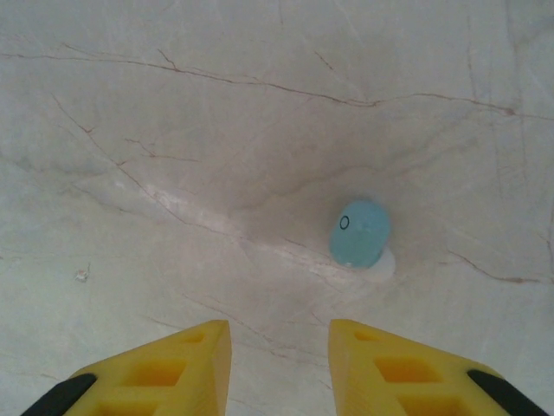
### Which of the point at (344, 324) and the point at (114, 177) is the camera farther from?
The point at (114, 177).

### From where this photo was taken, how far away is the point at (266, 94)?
Approx. 10.1 centimetres.

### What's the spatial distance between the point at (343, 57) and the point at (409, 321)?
Approx. 9.1 centimetres.

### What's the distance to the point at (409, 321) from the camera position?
Approx. 12.1 centimetres.

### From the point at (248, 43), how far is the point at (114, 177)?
Approx. 6.5 centimetres.

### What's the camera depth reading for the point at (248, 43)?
Approx. 9.7 centimetres.

